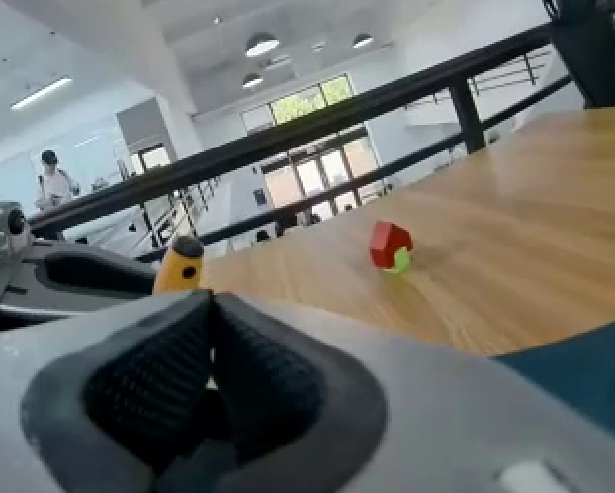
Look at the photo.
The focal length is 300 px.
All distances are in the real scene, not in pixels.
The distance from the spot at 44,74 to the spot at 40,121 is 97 cm.
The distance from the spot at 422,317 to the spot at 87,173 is 560 cm.
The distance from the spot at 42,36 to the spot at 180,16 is 232 cm.
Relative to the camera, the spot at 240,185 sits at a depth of 698 cm.
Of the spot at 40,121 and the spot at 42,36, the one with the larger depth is the spot at 40,121.
